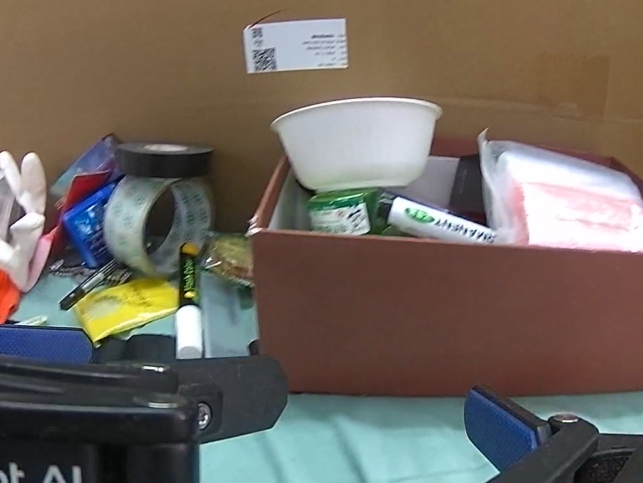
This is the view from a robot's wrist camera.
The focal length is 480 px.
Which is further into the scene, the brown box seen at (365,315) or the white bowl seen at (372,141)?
The white bowl.
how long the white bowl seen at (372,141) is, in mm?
About 97 millimeters.
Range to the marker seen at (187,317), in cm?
About 31.9 centimeters.
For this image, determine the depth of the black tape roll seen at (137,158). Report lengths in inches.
About 13.3 inches.
